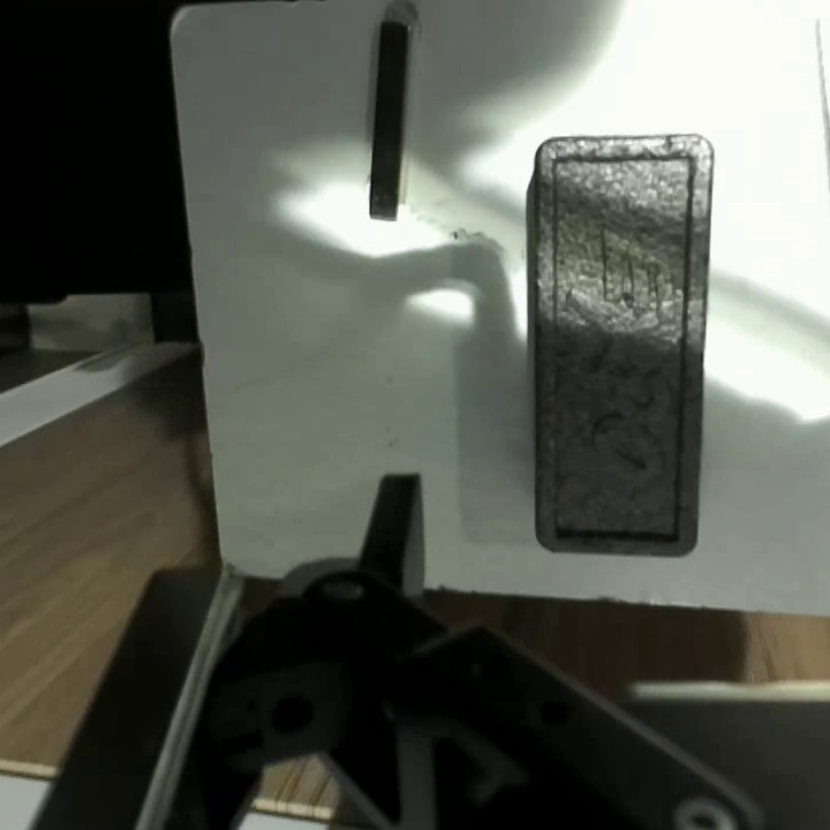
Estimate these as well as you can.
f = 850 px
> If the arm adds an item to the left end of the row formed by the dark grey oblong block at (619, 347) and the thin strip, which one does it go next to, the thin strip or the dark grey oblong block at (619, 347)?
The thin strip
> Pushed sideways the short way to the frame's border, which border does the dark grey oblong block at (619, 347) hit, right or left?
Right
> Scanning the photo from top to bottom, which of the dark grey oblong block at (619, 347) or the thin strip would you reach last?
The dark grey oblong block
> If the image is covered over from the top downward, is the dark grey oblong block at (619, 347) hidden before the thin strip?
No
